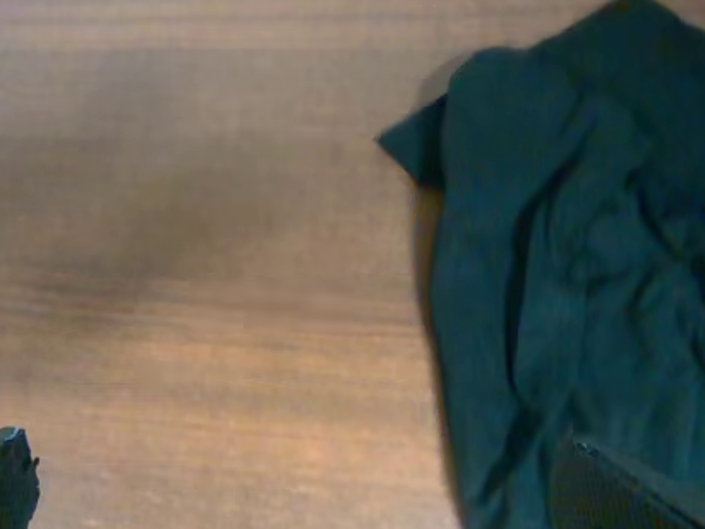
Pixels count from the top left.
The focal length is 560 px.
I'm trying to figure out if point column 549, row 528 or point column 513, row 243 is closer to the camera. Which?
Point column 549, row 528
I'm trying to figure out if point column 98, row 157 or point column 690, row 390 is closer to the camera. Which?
Point column 690, row 390
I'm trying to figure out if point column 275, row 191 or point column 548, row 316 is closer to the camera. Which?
Point column 548, row 316
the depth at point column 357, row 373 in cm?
Roughly 38.2 cm
